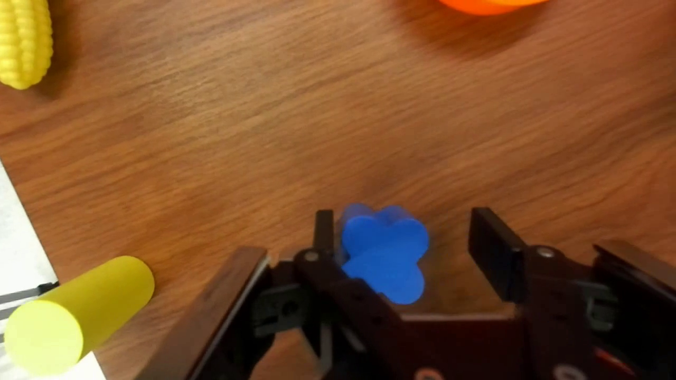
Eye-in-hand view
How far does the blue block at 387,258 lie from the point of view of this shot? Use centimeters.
Roughly 15.5 cm
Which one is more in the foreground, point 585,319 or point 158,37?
Point 585,319
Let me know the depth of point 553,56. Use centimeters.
Roughly 18.4 cm
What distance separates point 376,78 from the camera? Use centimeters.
Roughly 18.7 cm
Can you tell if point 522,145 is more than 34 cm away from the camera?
No
